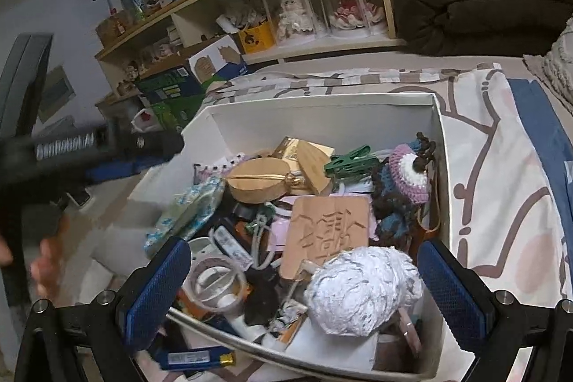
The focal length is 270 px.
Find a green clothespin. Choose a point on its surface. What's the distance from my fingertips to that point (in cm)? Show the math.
Where the fingertips would meet: at (307, 236), depth ~ 12.9 cm
Green clothespin: at (358, 161), depth ~ 26.4 cm
Ahead = object depth - fingertip depth = 26.4 - 12.9 = 13.5 cm
Right of the fingertips ~ 5.1 cm
Down from the fingertips ~ -3.6 cm
Distance = sqrt(ahead**2 + right**2 + down**2) = sqrt(13.5**2 + 5.1**2 + (-3.6)**2) = 14.9 cm
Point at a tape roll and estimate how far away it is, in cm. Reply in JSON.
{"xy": [216, 282], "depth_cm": 20.4}
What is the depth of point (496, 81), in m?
0.369
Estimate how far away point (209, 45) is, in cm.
68.1
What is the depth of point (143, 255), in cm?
26.6
